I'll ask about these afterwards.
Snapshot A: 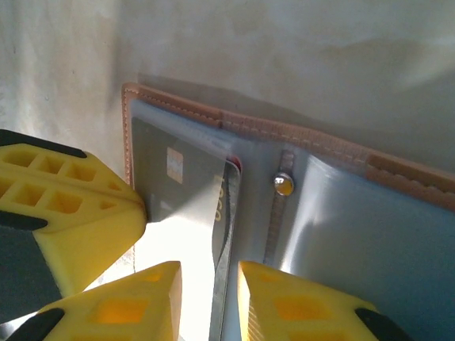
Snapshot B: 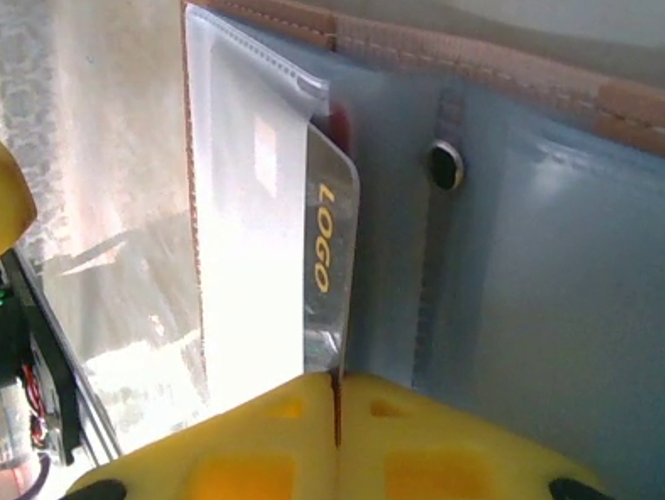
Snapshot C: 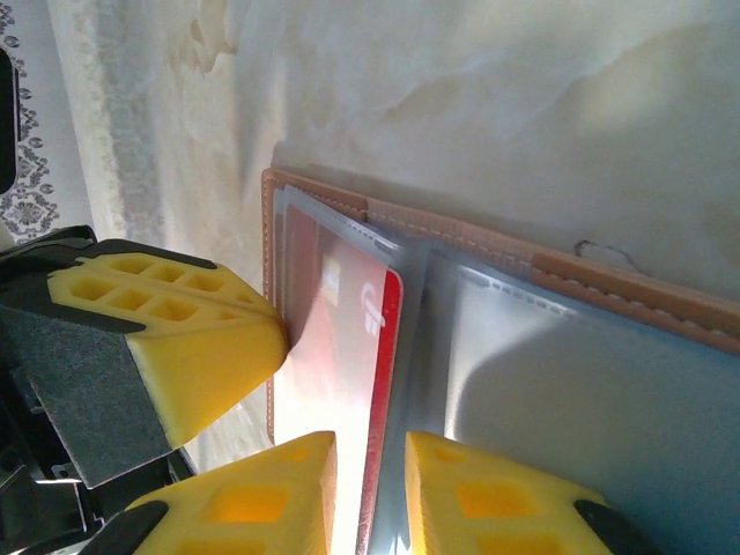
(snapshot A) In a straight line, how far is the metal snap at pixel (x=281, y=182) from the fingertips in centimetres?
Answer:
3.5
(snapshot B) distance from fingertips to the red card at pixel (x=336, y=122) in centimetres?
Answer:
4.0
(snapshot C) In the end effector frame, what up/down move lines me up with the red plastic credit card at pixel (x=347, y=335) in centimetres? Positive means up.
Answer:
1.0
